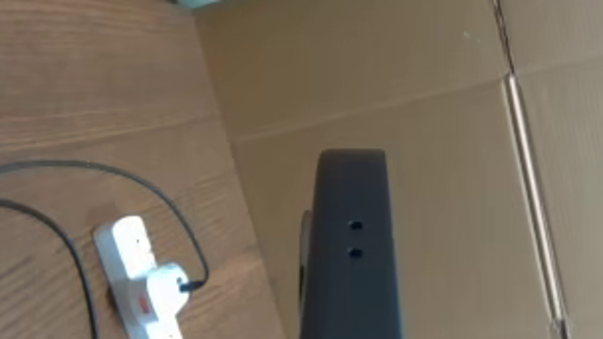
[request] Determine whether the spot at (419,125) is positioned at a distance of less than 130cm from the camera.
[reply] yes
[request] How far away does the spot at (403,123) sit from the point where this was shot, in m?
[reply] Around 0.954m.
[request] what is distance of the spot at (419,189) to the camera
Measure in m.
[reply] About 0.960m from the camera.
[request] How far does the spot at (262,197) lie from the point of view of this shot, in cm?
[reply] Around 103.0cm.
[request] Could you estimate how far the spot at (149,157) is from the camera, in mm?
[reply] Depth: 789mm.
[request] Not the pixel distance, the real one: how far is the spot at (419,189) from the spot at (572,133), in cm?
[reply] Best guess: 23.3cm.
